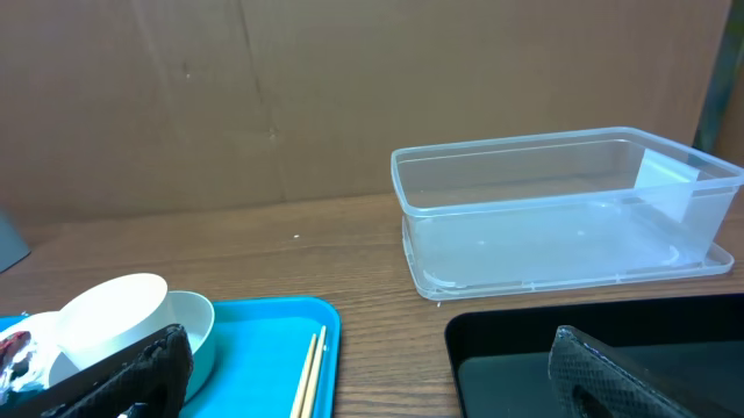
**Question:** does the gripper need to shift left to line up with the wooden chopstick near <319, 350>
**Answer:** Yes

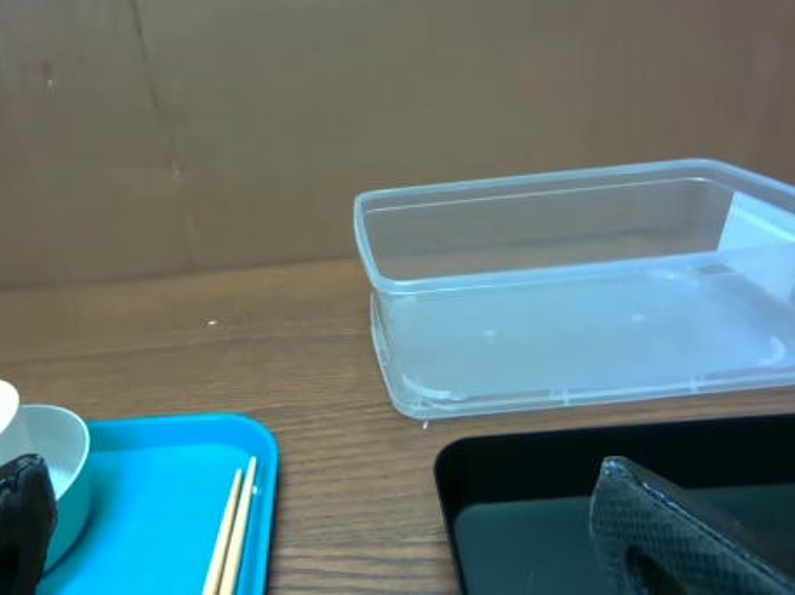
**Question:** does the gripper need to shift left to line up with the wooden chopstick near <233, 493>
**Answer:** Yes

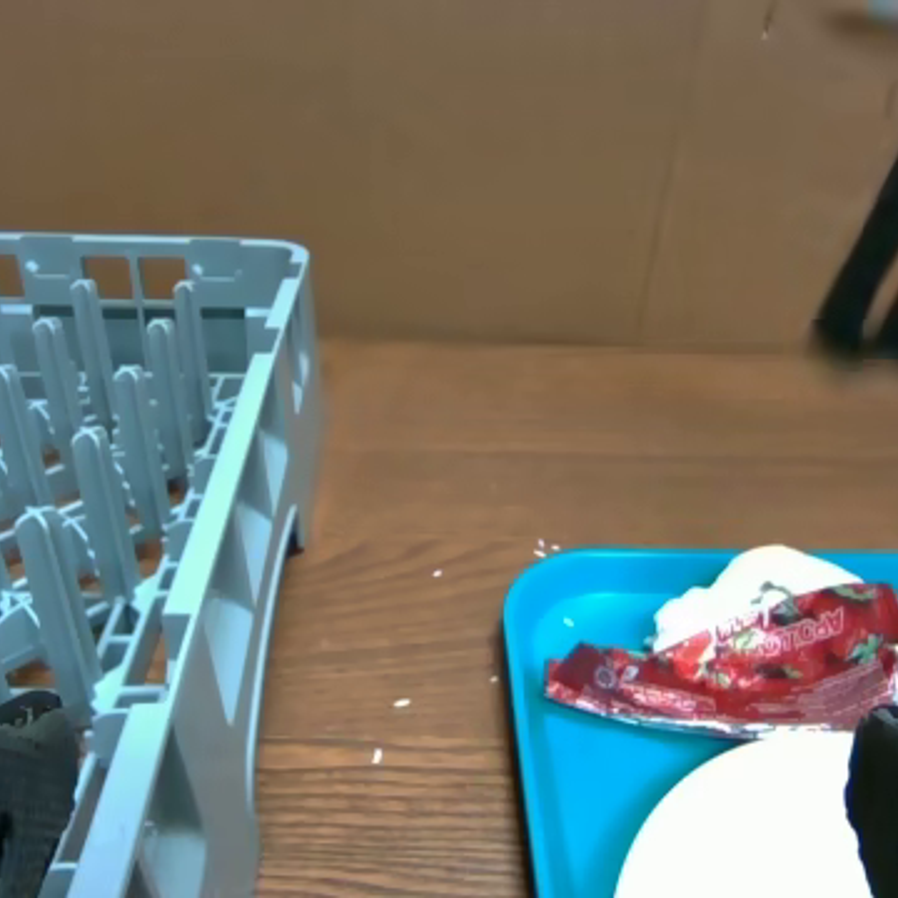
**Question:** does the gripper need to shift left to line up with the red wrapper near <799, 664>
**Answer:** No

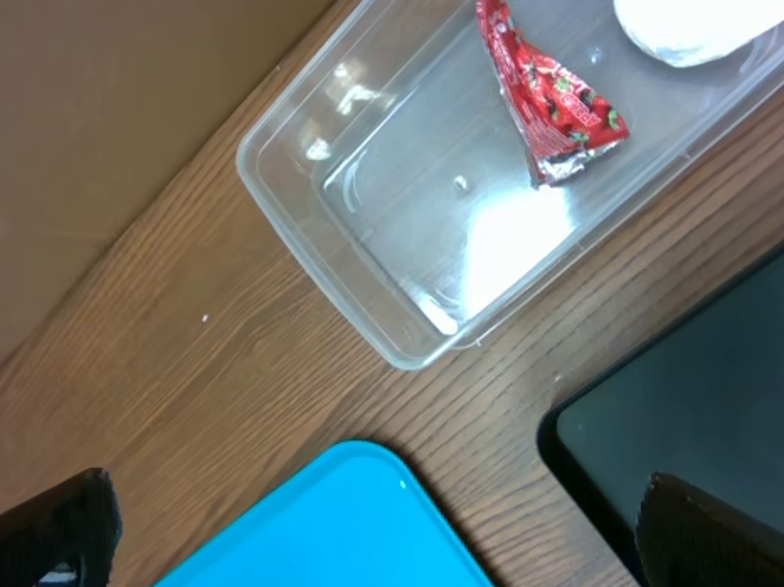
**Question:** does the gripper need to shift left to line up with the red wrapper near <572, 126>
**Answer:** No

